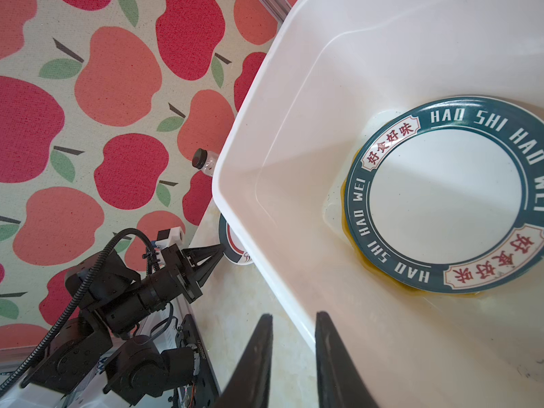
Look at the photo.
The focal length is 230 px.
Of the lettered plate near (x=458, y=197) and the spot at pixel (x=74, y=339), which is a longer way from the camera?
spot at pixel (x=74, y=339)
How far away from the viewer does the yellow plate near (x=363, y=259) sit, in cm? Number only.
25.3
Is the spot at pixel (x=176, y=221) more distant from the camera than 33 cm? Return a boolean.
true
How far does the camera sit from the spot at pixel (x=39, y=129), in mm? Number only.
475
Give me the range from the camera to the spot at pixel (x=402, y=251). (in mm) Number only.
225
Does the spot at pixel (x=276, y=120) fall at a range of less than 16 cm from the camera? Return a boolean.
false
